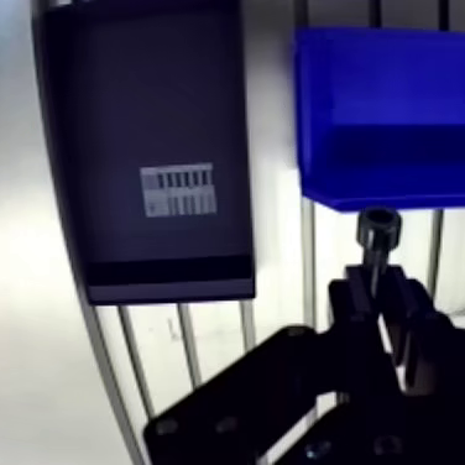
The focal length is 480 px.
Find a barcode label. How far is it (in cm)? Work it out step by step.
Location: (178, 192)
Edge pixels: (142, 193), (214, 188)
Size in pixels = sqrt((214 - 142)^2 + (193 - 188)^2) = 72 px
Real size ≈ 5.1 cm
Depth = focal length * real size / size in pixels = 480 * 5.1 / 72 = 34.0 cm
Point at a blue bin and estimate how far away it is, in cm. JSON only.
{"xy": [432, 183], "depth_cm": 28.9}
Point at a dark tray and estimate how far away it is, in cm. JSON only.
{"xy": [139, 98], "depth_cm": 29.4}
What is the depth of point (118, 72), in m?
0.285
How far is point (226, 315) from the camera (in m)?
0.370
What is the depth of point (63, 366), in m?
0.366
